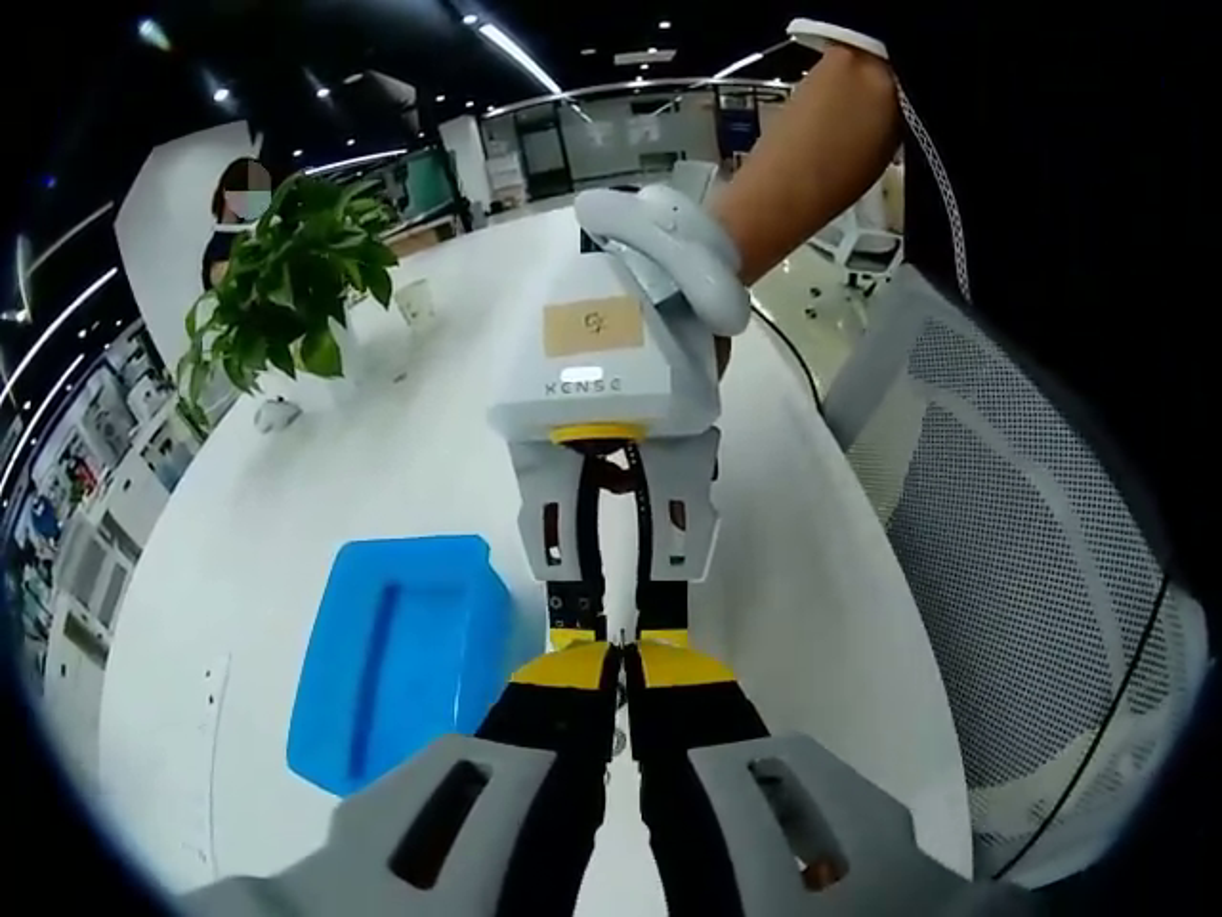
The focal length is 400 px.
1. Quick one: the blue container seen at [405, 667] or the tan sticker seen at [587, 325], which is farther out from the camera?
blue container
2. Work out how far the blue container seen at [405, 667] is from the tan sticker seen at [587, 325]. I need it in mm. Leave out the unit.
244
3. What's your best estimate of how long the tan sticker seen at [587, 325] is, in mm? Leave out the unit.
25
